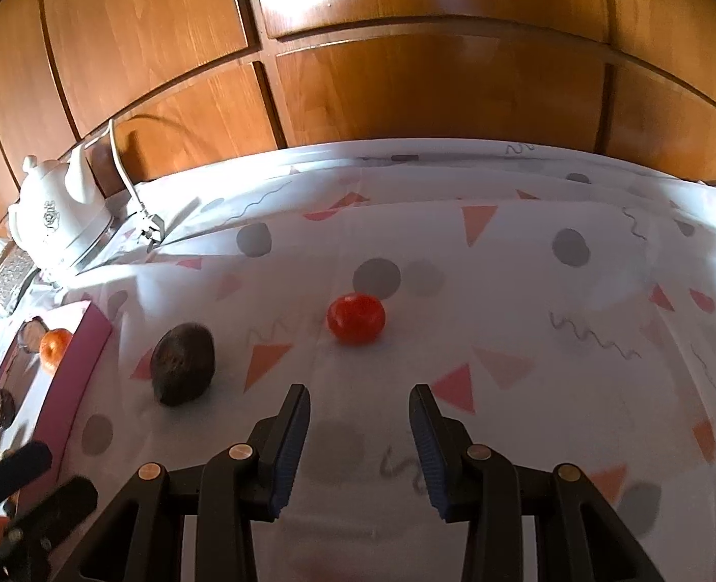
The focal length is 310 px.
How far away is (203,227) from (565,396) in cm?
32.3

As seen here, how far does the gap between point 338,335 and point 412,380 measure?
0.045 metres

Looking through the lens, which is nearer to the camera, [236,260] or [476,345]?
[476,345]

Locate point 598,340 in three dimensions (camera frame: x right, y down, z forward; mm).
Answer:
(138, 26, 140)

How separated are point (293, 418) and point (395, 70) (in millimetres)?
322

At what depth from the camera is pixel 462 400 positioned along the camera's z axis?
0.446ft

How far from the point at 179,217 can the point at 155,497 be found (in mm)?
347

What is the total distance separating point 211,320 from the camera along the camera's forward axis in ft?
0.629

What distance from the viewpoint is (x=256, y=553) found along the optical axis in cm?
9.2

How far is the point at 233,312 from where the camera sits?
0.195m

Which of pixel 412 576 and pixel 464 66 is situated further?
pixel 464 66

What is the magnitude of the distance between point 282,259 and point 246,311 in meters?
0.047

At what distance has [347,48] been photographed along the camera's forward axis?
25.1 cm

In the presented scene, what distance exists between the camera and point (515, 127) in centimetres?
27.9

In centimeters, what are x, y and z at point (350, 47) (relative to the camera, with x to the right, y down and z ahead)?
(-0.8, -25.1, 25.1)

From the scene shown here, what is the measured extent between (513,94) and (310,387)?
335 mm

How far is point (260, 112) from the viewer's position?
12.34 inches

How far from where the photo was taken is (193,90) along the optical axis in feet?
0.948

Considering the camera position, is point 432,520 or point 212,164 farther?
point 212,164

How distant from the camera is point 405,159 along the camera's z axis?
1.022ft

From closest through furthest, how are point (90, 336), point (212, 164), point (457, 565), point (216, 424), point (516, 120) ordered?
point (457, 565), point (216, 424), point (90, 336), point (516, 120), point (212, 164)

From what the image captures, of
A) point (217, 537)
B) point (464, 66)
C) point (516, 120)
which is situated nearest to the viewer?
point (217, 537)

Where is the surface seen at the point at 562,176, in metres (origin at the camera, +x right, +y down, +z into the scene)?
(0.208, -0.120, 0.256)
